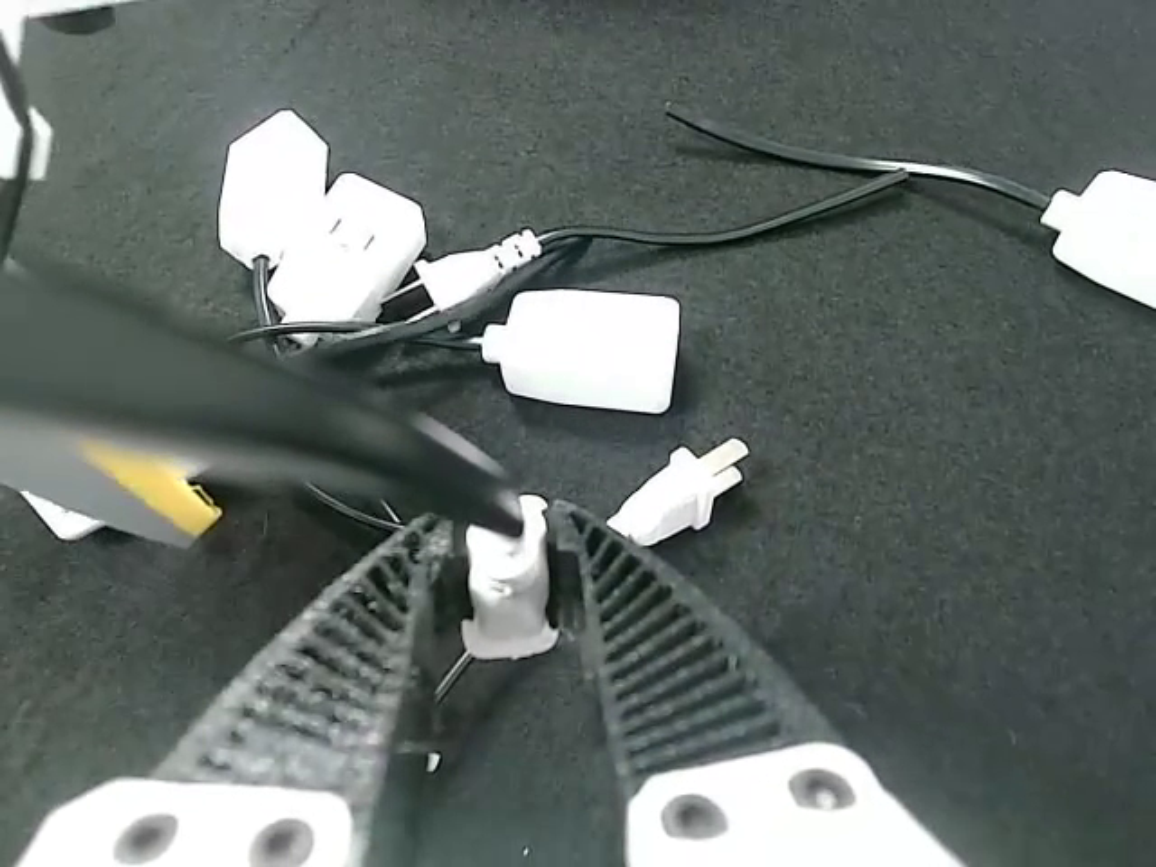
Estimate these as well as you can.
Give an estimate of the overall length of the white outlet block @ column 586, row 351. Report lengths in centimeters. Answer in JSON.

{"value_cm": 5.6}

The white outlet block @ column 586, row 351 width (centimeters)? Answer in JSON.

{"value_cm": 3.2}

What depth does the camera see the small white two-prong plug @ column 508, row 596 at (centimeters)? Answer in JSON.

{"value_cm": 12.0}

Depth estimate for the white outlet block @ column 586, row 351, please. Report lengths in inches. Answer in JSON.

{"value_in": 8.8}

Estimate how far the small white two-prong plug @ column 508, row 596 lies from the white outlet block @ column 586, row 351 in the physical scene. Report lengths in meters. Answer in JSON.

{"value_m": 0.113}

